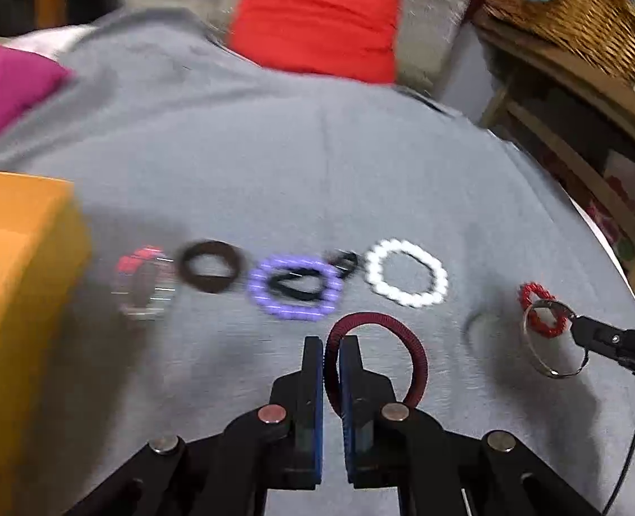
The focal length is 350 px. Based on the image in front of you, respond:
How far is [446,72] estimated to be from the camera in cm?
93.1

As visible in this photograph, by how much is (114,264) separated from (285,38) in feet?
2.130

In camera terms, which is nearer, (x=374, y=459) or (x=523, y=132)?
(x=374, y=459)

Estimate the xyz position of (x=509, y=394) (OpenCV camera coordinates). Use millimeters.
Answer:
(136, 97, 203)

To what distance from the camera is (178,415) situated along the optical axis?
15.8 centimetres

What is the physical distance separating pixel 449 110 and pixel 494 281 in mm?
515

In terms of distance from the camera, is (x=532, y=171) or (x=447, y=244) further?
(x=532, y=171)

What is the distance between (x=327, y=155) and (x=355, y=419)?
32.3 cm

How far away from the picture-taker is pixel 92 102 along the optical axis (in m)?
0.350

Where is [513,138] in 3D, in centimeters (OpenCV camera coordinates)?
(64.5, -39.5, 95.1)

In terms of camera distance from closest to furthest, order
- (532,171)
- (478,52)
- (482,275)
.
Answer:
(482,275) → (532,171) → (478,52)

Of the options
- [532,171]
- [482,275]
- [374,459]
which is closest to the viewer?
[374,459]

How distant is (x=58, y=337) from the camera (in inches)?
6.47

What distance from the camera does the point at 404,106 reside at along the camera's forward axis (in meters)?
0.571

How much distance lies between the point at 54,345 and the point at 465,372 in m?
0.267

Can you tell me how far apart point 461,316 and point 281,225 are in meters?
0.157

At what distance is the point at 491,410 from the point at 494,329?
0.237ft

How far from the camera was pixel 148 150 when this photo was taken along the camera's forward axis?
31.1cm

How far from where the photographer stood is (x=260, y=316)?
212 millimetres

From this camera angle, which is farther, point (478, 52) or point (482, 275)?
point (478, 52)

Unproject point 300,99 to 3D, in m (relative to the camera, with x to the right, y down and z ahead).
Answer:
(-0.025, -0.236, 0.474)

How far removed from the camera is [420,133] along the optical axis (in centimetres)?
48.3

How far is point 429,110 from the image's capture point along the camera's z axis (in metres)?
0.597
